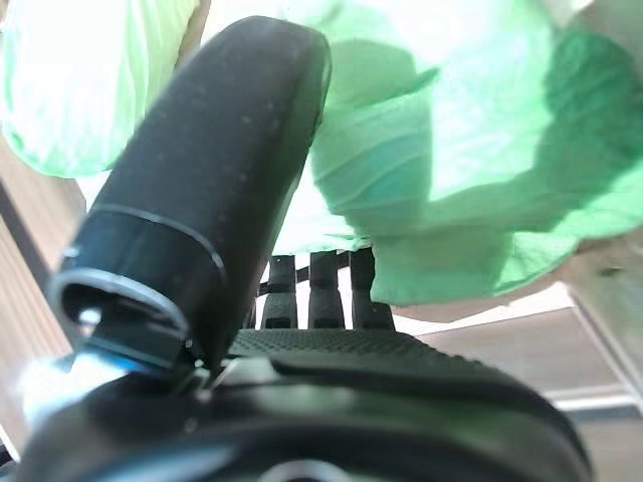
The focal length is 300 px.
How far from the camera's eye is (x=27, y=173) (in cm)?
23.8

